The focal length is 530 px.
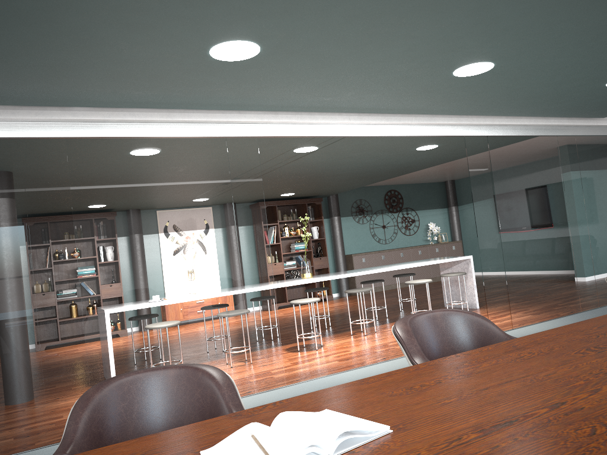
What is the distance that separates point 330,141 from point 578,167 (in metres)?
2.62

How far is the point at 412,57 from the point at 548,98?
1.95 metres

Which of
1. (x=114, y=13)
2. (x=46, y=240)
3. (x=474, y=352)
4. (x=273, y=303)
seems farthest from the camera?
(x=273, y=303)

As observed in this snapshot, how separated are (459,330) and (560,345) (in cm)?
50

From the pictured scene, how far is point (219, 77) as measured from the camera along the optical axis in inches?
114

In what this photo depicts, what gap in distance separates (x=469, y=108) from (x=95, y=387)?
12.5 ft

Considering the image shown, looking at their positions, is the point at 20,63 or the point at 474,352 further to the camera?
the point at 20,63

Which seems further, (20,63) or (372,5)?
(20,63)

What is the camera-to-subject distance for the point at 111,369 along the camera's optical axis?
3.19 meters

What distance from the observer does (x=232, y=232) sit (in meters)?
3.62

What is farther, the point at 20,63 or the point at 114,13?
the point at 20,63

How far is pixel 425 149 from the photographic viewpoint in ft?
19.9

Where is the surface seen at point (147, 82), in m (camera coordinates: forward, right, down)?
(2.84, -0.84, -0.79)

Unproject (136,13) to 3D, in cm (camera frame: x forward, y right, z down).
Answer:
(207, -66, -84)

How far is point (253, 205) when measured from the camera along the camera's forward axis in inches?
147

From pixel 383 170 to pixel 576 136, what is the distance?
2.75 meters

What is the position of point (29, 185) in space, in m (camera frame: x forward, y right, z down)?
(3.08, -1.60, -0.24)

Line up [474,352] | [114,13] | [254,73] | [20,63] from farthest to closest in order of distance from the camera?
[254,73] → [20,63] → [114,13] → [474,352]

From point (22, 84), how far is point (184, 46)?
2.98 ft

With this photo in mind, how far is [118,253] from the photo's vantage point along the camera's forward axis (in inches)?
129

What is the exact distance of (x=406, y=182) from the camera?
11.5 metres

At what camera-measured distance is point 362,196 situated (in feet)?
36.8

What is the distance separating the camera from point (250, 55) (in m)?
2.60
